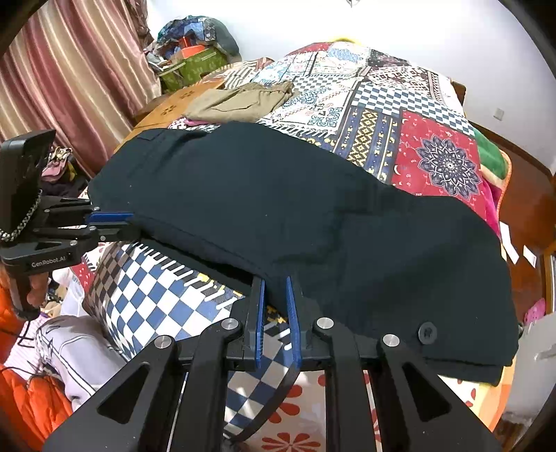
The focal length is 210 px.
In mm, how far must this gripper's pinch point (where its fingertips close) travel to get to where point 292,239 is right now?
48

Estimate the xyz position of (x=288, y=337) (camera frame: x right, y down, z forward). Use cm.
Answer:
(1.1, 6.6, 12.1)

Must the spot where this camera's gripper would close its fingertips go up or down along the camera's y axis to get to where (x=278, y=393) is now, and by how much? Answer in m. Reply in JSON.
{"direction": "down", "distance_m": 0.057}

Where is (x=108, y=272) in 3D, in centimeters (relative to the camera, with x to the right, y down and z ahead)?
(-16.9, 4.3, 17.6)

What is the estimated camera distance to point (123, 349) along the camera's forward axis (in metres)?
0.130

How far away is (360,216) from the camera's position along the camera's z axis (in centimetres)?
18.3

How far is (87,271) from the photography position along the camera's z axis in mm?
259

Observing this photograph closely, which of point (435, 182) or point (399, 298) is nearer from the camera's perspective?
point (399, 298)

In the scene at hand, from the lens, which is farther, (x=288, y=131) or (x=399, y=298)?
(x=288, y=131)

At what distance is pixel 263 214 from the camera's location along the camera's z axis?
18.0cm

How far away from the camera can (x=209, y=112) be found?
1.466 feet

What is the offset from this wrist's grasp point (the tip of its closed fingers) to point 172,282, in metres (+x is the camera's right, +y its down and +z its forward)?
(-0.074, 0.002, 0.016)

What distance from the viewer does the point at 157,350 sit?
5.9cm

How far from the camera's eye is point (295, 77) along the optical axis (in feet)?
1.753

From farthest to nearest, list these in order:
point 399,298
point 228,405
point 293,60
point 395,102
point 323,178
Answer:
point 293,60, point 395,102, point 323,178, point 399,298, point 228,405

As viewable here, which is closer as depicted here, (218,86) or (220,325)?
(220,325)

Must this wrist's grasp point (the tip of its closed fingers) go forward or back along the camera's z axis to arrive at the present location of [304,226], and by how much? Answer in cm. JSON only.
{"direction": "forward", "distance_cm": 4.3}

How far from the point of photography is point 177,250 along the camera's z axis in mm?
166

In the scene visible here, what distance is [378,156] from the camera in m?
0.256

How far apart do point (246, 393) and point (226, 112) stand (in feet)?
1.585

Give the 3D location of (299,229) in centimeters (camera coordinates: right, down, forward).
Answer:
(2.3, -0.1, 17.0)

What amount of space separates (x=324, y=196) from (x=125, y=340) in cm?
21.1

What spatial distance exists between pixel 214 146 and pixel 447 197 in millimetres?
304

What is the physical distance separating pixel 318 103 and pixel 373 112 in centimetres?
10.3

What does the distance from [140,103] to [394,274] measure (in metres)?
1.997

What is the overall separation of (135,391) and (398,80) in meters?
0.646

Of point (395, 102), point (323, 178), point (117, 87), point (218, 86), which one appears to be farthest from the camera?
point (117, 87)
